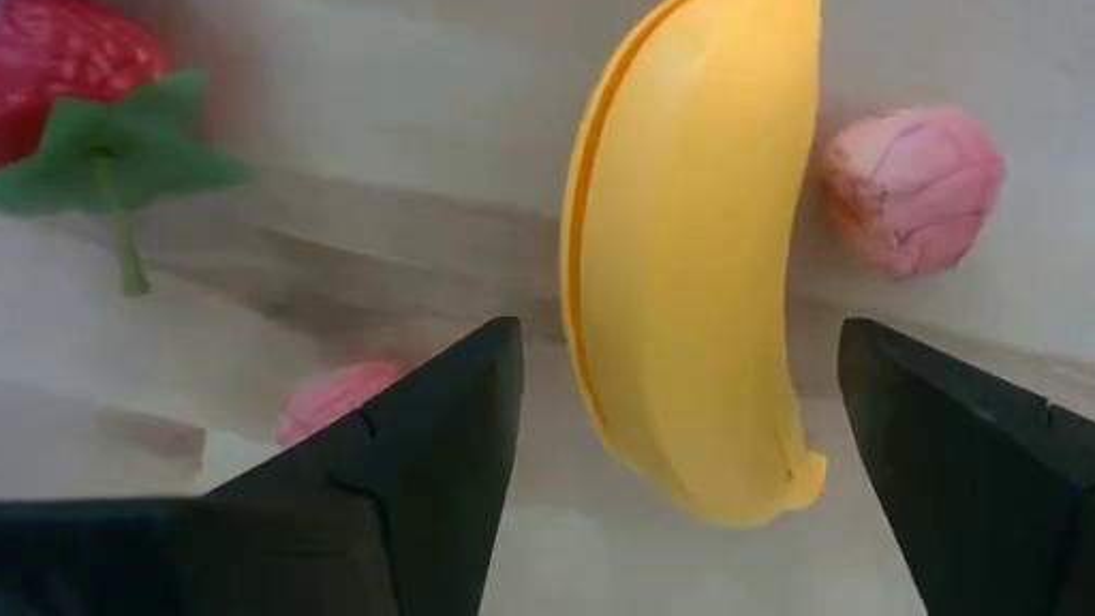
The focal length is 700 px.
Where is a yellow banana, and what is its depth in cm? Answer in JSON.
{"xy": [689, 328], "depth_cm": 10.2}
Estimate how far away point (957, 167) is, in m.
0.113
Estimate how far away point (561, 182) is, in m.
0.130
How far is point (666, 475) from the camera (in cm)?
11.2
